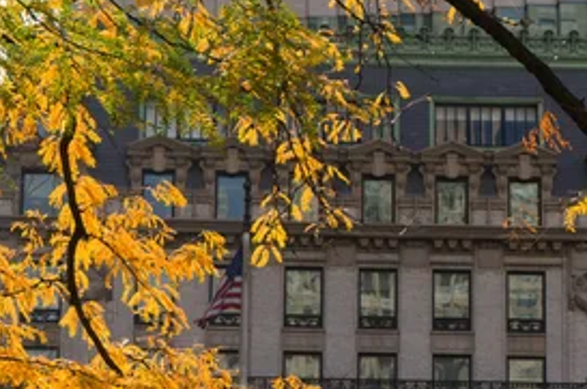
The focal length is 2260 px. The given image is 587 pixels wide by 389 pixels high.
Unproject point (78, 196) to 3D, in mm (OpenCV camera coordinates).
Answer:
(-1475, 15, 15542)

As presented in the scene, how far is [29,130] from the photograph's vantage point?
44.6 ft

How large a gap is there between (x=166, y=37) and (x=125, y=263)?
3455 mm

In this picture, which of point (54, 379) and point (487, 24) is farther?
point (54, 379)

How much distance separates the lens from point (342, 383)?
79.7m

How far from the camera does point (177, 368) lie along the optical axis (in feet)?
55.8

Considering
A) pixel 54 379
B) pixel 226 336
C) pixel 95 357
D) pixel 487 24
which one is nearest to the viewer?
pixel 487 24

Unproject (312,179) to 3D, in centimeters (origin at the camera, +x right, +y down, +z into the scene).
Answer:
(11, -8, 1255)

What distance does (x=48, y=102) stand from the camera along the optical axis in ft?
38.5

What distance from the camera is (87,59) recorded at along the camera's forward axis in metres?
10.5

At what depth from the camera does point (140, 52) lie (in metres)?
10.9

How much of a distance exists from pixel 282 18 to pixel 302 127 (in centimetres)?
60

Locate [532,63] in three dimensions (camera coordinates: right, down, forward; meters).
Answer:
(1.05, -0.58, 9.93)

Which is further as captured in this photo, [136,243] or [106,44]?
[136,243]

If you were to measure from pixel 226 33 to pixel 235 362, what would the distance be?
222 ft

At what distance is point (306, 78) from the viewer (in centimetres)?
1116

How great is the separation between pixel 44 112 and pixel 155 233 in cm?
611

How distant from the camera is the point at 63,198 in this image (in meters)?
16.8

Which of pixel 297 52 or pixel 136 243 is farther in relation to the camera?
pixel 136 243

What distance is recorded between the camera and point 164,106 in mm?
10930

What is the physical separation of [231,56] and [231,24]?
0.75ft

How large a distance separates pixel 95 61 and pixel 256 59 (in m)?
0.97

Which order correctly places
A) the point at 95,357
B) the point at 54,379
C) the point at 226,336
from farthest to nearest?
the point at 226,336 → the point at 95,357 → the point at 54,379
